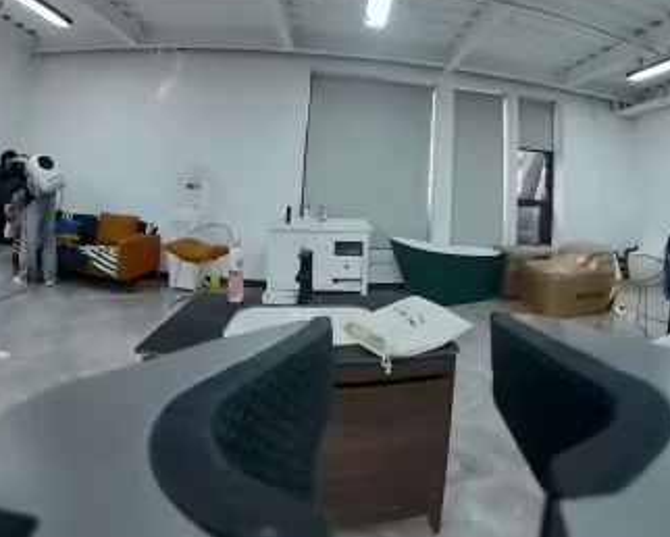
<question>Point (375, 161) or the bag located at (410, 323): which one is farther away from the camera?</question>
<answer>point (375, 161)</answer>
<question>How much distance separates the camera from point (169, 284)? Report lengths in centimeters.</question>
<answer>335.7 centimeters</answer>
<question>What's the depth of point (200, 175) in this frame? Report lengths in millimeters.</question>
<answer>3361 millimeters</answer>
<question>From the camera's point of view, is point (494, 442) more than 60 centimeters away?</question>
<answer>yes</answer>
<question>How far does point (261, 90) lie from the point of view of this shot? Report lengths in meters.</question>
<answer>3.167 meters</answer>
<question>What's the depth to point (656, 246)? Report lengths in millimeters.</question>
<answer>2952 millimeters</answer>
